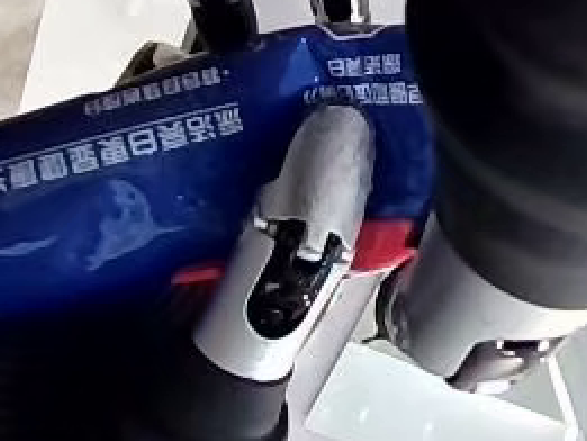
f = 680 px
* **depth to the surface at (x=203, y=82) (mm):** 148
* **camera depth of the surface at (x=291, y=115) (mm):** 140
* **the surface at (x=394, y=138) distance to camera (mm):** 132
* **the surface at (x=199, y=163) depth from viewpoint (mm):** 143
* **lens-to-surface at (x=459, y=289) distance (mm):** 78
